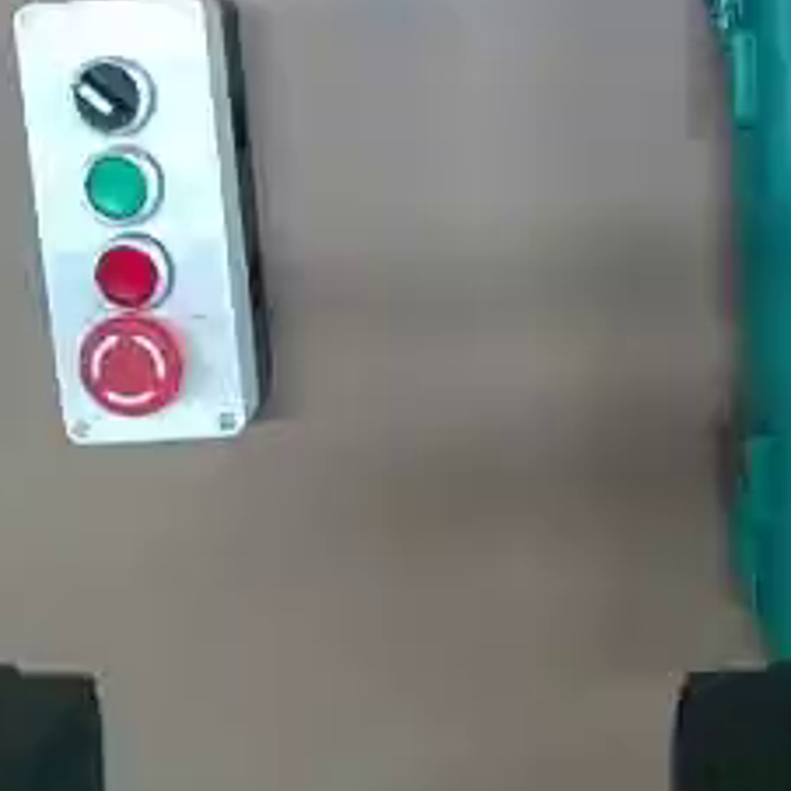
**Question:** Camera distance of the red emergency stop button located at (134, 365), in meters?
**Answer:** 0.506 m

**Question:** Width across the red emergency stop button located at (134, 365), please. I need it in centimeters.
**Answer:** 3.7 cm

